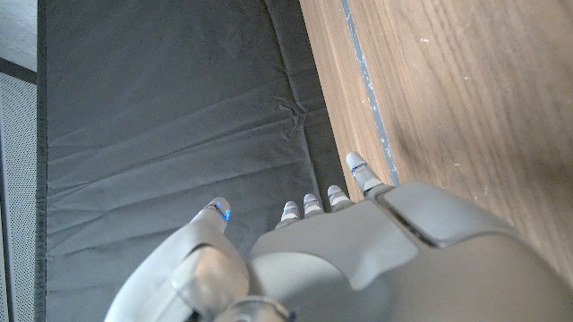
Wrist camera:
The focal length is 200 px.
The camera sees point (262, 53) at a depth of 0.545 m.
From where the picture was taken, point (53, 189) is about 0.567 m away.
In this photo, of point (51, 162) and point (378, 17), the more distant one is point (51, 162).
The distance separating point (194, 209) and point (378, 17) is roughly 0.504 m.
